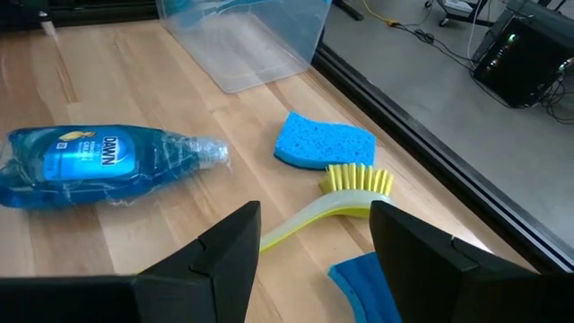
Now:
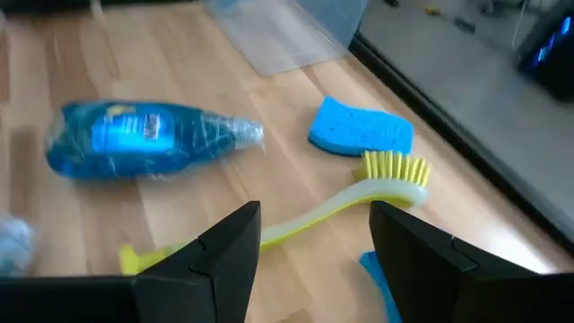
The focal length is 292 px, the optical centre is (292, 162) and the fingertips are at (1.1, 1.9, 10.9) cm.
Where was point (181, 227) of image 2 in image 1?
[144, 254]
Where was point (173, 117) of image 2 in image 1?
[133, 139]
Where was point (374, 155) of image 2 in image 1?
[338, 168]
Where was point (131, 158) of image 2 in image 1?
[88, 185]
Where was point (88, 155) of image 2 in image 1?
[40, 184]
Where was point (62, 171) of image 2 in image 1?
[11, 203]
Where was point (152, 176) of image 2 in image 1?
[113, 202]
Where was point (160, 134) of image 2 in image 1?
[119, 158]
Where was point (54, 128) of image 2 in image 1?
[1, 158]
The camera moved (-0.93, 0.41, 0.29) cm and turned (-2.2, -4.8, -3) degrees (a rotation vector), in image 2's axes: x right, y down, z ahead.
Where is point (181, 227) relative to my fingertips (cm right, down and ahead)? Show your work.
In image 1: (144, 254)
Lens distortion: small
Corrected for the turn = (144, 254) rotated by (2.2, 4.8, 3) degrees = (171, 232)
Parallax in x = 171 - 181 = -10 px
Pixels from centre = 171 - 292 = -121 px
Depth = (focal length * move right - pixels from centre * move ahead) / parallax = (292 * (-0.93) - (-121) * 0.29) / (-10) = (-271.56 - (-35.09)) / (-10) = -236.47 / (-10) = 23.6 cm
Right of the camera = (x - centre x) * depth / focal length = (181 - 292) * 23.6 / 292 = -9.0 cm
Down from the camera = (y - centre y) * depth / focal length = (227 - 162) * 23.6 / 292 = 5.3 cm
From the fingertips = (right, down, depth) - fingertips = (-9.0, 5.3, 23.6) - (1.1, 1.9, 10.9) = (-10.1, 3.4, 12.7) cm
If I closed now, would that point be between the fingertips? no
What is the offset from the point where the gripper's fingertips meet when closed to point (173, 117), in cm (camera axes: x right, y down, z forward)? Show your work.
In image 1: (133, 139)
Lens distortion: small
Corrected for the turn = (133, 139) rotated by (2.2, 4.8, 3) degrees = (164, 121)
Parallax in x = 164 - 173 = -9 px, too small to triangulate
Depth ~ 24.9 cm
Right of the camera = (x - centre x) * depth / focal length = (173 - 292) * 24.9 / 292 = -10.1 cm
Down from the camera = (y - centre y) * depth / focal length = (117 - 162) * 24.9 / 292 = -3.8 cm
From the fingertips = (right, down, depth) - fingertips = (-10.1, -3.8, 24.9) - (1.1, 1.9, 10.9) = (-11.2, -5.7, 14.0) cm
If I closed now, would that point be between the fingertips? no
